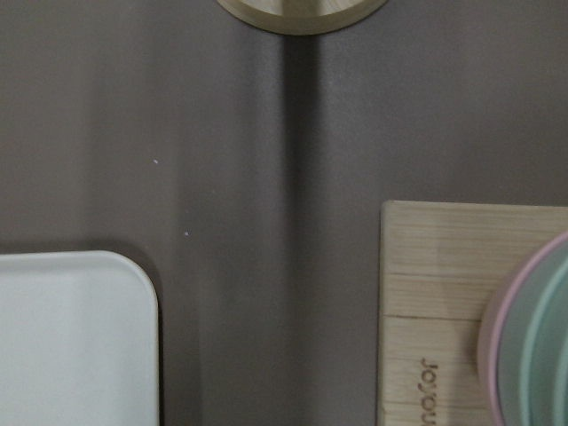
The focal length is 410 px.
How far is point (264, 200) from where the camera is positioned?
0.817 feet

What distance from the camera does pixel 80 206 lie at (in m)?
0.258

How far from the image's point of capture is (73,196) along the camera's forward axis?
25.9 cm

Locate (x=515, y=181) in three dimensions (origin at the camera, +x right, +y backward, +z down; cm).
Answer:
(13.4, -23.9, -1.8)

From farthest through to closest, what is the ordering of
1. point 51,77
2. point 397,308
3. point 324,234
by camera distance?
point 51,77, point 324,234, point 397,308

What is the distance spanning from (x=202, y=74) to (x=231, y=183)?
7.3cm

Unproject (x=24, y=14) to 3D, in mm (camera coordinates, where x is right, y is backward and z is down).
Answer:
(-176, -276, -133)

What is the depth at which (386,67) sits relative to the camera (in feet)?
0.830

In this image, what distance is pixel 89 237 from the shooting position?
0.255m

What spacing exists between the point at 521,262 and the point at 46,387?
0.883 feet

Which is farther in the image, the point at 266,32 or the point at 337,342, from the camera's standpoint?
the point at 266,32

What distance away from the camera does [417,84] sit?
251 mm

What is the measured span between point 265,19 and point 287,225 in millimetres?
127

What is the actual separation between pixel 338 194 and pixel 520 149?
0.110m

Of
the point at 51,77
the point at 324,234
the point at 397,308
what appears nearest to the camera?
the point at 397,308

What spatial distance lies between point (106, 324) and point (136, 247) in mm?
49

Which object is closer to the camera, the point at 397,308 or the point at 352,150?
the point at 397,308

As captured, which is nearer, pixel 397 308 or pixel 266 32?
pixel 397 308

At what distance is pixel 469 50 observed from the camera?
25.1 centimetres

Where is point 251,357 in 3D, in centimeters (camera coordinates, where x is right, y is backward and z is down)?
(-1.9, -23.8, 8.5)

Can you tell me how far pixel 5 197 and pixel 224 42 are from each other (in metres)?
0.172

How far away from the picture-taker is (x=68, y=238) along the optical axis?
256 millimetres

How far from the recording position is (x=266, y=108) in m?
0.256
